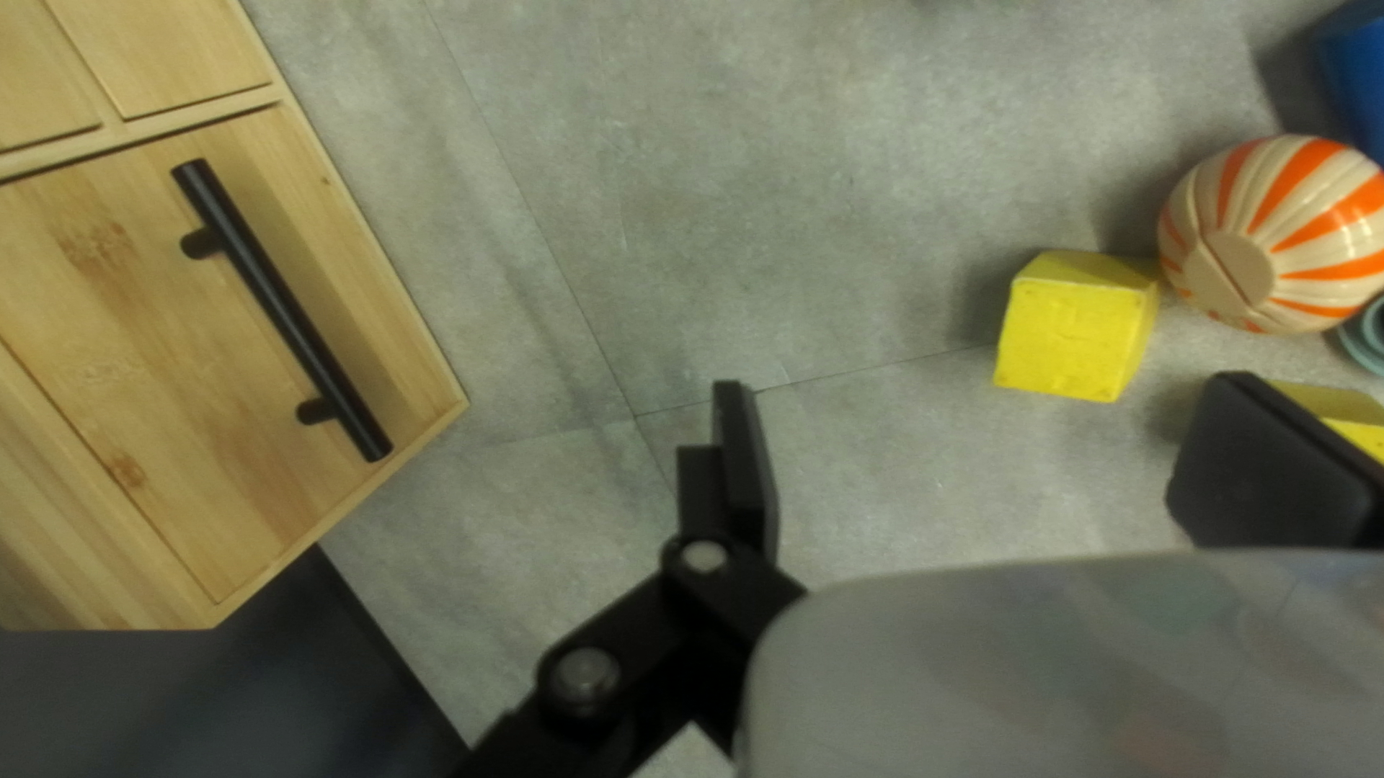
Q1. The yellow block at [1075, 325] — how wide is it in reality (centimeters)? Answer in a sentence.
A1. The yellow block at [1075, 325] is approximately 4.3 cm in width.

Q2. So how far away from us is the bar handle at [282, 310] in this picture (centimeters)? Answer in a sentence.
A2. The distance between the lens and the bar handle at [282, 310] is 28.7 cm.

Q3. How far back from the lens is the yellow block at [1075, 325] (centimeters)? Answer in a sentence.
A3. In camera coordinates, the yellow block at [1075, 325] has a depth of 24.1 cm.

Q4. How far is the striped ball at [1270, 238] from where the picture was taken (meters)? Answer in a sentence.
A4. The estimated depth of the striped ball at [1270, 238] from the camera is 0.194 m.

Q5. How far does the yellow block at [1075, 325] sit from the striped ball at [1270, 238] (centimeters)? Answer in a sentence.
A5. The 3D distance between the striped ball at [1270, 238] and the yellow block at [1075, 325] comes to 5.6 cm.

